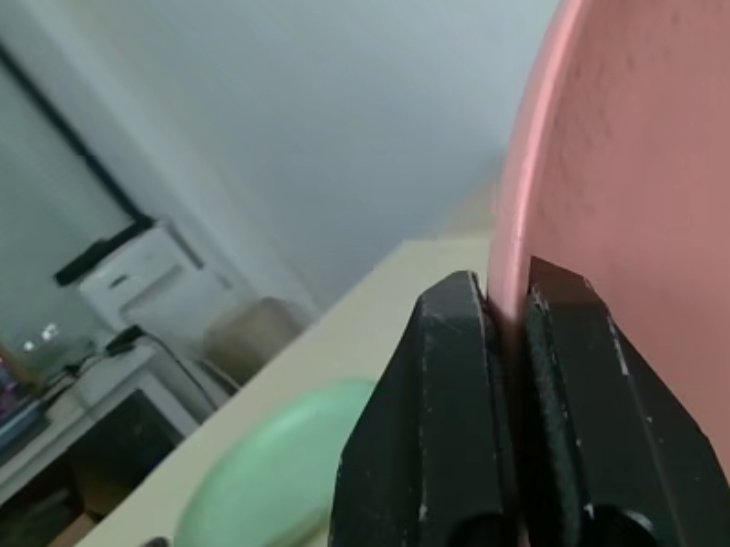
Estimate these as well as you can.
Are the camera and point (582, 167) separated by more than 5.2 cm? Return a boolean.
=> True
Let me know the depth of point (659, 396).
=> ~6.7 cm.
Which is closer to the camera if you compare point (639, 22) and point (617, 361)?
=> Point (617, 361).
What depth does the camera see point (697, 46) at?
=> ~11.7 cm.
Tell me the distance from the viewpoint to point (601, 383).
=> ~6.7 cm.
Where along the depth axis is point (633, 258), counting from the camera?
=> ~11.3 cm.
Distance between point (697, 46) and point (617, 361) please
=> ~7.5 cm.
